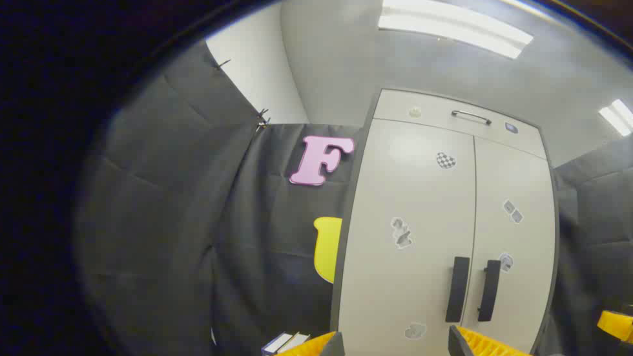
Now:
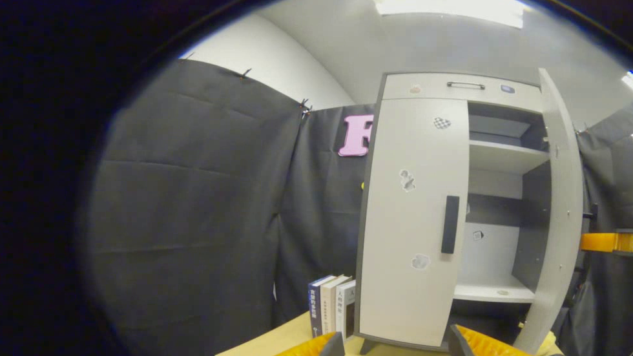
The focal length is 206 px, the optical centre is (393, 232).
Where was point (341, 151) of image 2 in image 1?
[293, 177]
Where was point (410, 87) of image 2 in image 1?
[409, 109]
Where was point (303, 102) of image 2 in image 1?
[262, 112]
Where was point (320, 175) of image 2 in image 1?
[264, 203]
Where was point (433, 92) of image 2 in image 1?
[436, 119]
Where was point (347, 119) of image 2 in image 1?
[307, 139]
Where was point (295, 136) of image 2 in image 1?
[244, 151]
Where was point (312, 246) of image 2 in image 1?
[253, 291]
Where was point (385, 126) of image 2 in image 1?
[374, 155]
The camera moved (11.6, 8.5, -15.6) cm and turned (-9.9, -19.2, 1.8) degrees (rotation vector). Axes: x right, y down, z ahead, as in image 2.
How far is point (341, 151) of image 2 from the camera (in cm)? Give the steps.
Match in image 1: (293, 177)
Lens distortion: too large to triangulate
Estimated depth ≈ 119.9 cm
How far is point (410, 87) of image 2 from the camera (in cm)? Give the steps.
Match in image 1: (409, 109)
Lens distortion: too large to triangulate
Estimated depth ≈ 52.8 cm
